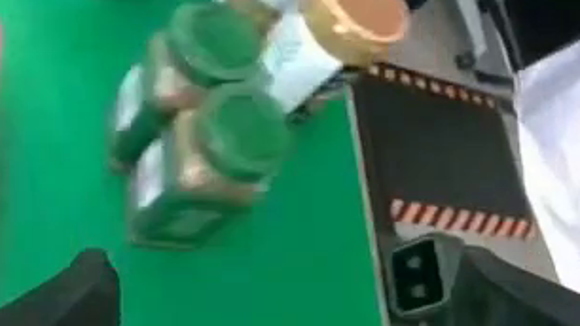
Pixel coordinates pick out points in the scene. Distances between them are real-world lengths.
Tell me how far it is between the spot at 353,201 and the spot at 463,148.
1.644 m
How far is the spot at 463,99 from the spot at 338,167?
1.772 m
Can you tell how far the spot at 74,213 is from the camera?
0.316 m
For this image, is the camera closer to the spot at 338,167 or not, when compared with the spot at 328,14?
no
